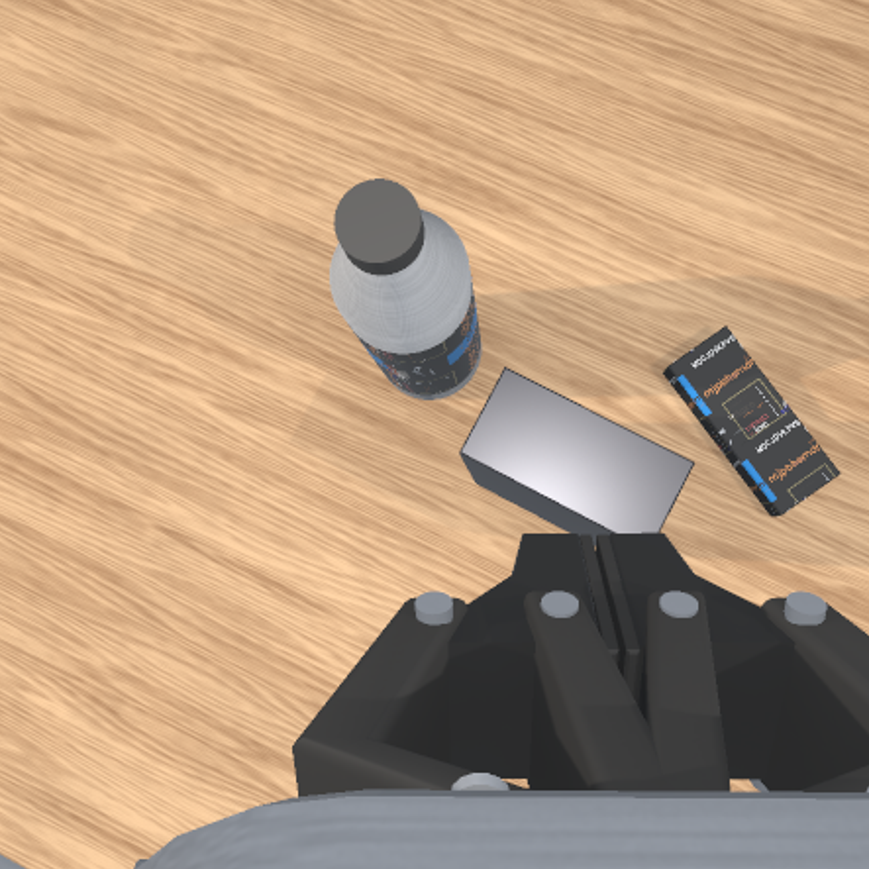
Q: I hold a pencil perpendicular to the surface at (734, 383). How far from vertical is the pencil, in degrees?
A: 0°.
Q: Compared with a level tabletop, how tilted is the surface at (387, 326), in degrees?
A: 67°.
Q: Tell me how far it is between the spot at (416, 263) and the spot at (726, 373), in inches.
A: 8.1 inches.
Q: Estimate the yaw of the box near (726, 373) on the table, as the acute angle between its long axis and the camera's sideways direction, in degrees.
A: 55°.
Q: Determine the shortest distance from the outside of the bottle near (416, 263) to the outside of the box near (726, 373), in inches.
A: 3.9 inches.
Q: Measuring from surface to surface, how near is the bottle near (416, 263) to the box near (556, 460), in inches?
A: 1.2 inches.
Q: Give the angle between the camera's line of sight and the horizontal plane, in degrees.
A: 80°.
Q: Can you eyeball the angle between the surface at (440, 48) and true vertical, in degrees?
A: 90°.
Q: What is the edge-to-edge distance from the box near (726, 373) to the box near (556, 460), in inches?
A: 1.9 inches.
